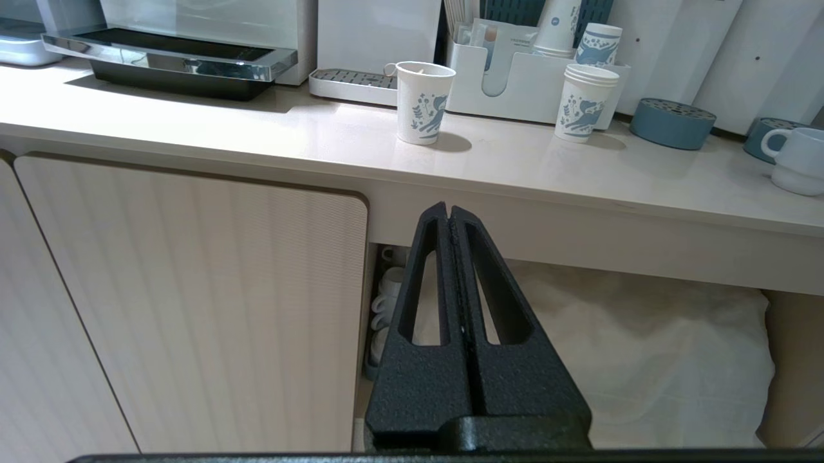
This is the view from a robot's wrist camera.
What translation vector, in centimeters, points from the camera to the paper cup? Axes: x right, y down, z forward.
=> (28.6, -29.9, 63.3)
